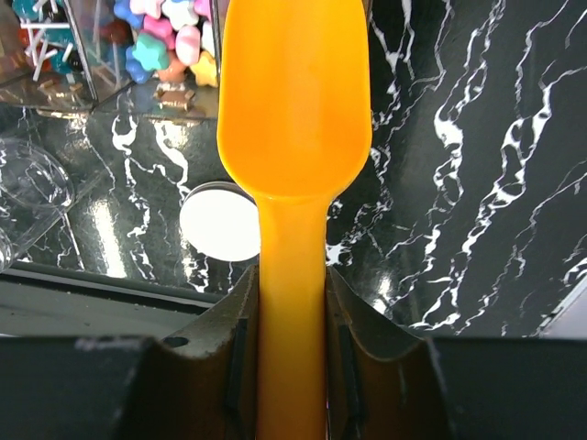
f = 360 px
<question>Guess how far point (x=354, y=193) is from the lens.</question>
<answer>approximately 31.2 cm</answer>
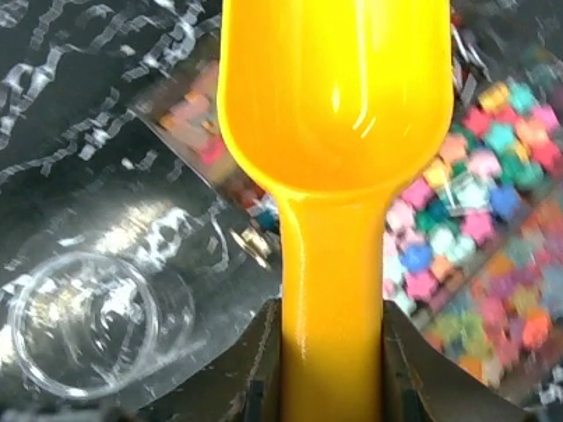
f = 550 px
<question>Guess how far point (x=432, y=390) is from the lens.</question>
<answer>approximately 8.2 cm</answer>
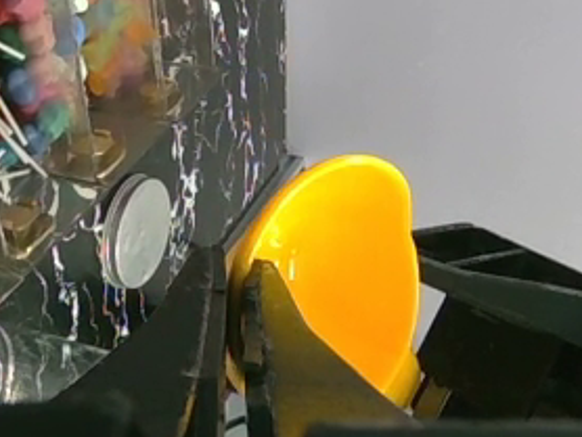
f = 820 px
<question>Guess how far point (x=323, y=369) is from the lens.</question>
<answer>approximately 9.4 cm</answer>
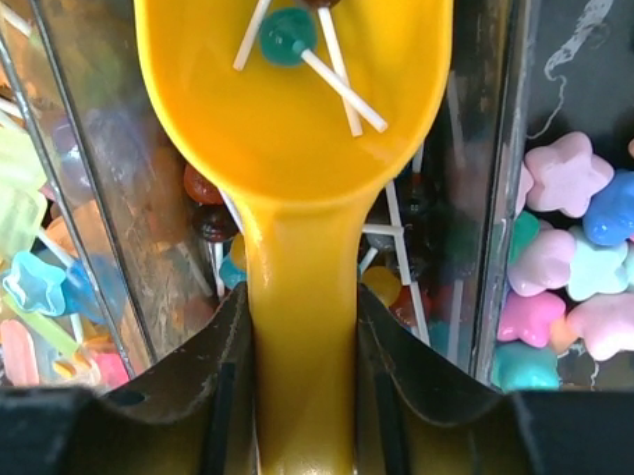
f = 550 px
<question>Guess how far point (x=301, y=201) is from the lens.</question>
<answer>approximately 10.9 cm</answer>
